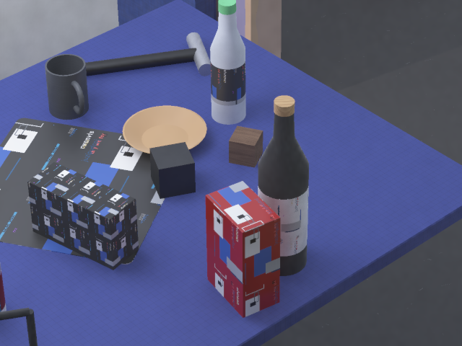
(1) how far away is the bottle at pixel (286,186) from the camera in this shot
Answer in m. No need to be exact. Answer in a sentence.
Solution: The z-distance from the camera to the bottle at pixel (286,186) is 2.3 m.
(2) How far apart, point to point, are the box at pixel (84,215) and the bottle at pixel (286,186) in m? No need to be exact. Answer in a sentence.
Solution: Measured in 3D, the distance from the box at pixel (84,215) to the bottle at pixel (286,186) is 0.3 m.
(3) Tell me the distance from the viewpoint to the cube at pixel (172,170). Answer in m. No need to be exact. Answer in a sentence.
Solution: Relative to the camera, the cube at pixel (172,170) sits at a depth of 2.6 m.
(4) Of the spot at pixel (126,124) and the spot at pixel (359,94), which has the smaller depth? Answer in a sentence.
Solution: Between the spot at pixel (126,124) and the spot at pixel (359,94), the one closer to the camera is the spot at pixel (126,124).
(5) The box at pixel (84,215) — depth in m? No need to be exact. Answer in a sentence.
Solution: The distance between the camera and the box at pixel (84,215) comes out to 2.4 m.
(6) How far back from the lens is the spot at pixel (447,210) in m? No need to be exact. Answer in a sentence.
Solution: The distance between the camera and the spot at pixel (447,210) comes out to 2.6 m.
